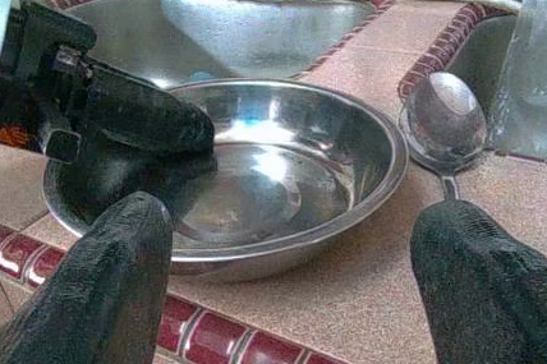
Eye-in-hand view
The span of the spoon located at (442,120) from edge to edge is 0.041 metres.
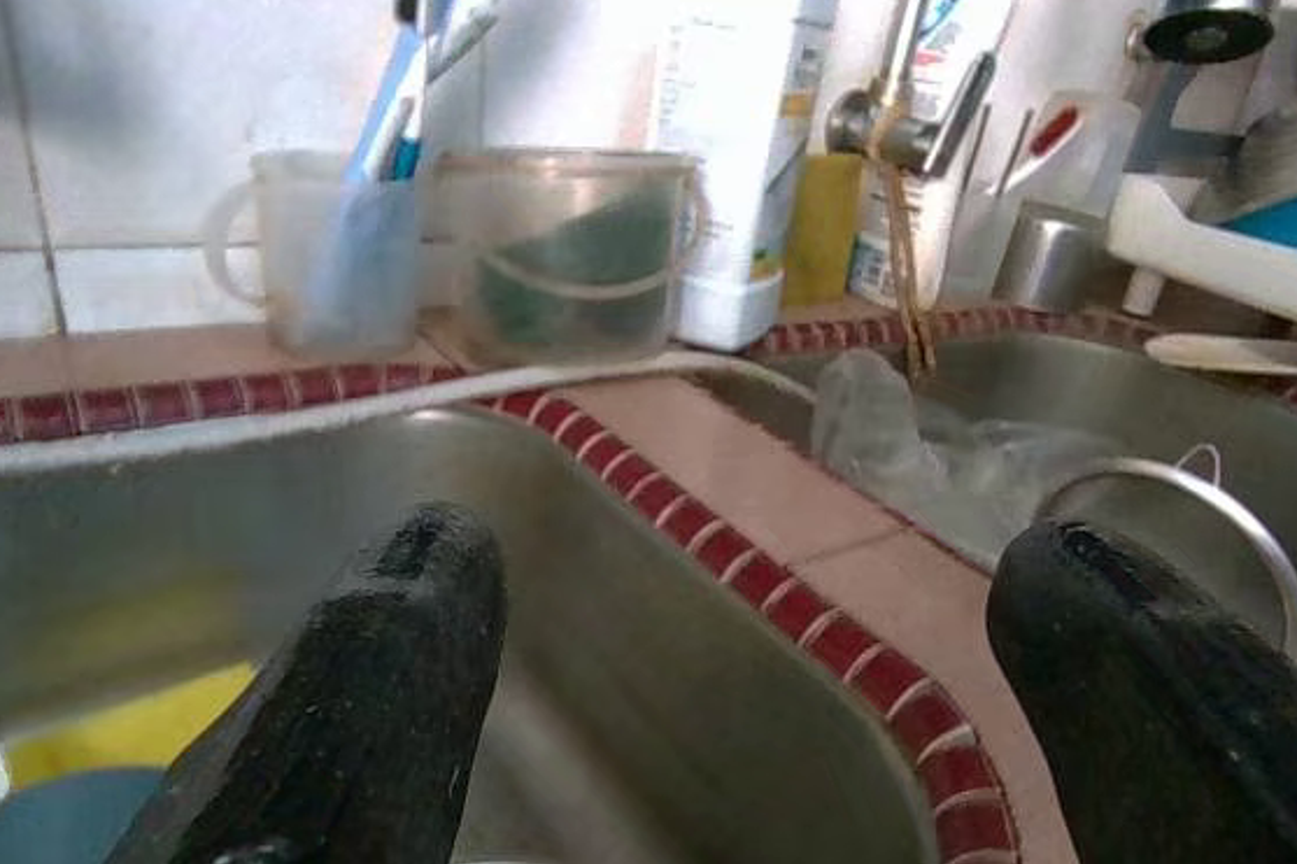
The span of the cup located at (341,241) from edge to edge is 0.098 metres.
